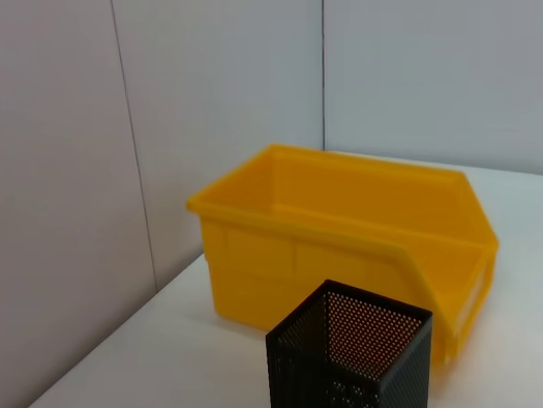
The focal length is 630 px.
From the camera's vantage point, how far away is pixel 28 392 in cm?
48.8

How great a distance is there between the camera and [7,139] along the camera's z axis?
43.8cm

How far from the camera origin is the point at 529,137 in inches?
31.66

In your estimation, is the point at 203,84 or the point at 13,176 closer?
the point at 13,176

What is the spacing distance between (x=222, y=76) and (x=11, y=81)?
26.2cm

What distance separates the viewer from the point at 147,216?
0.586 meters

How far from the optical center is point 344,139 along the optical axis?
909 mm

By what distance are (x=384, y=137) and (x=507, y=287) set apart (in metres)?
0.352

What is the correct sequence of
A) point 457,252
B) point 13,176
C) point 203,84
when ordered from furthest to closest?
1. point 203,84
2. point 457,252
3. point 13,176

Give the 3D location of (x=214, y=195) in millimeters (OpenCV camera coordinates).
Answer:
(-47, -7, 516)

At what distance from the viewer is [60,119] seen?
18.76 inches

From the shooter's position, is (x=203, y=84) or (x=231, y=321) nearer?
(x=231, y=321)

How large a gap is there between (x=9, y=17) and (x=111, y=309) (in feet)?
0.854

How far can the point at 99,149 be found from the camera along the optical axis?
51.7 cm

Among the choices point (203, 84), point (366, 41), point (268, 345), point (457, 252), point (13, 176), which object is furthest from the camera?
point (366, 41)

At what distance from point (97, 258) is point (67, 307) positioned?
0.156ft

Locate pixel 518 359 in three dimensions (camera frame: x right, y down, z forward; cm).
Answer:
(18.9, 12.0, 48.8)

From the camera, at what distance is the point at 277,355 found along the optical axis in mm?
350

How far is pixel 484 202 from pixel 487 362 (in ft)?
0.947

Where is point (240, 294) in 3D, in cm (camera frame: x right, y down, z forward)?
(-2.6, 7.6, 52.4)

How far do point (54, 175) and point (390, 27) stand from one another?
505 mm

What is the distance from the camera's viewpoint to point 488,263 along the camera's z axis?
1.691 feet
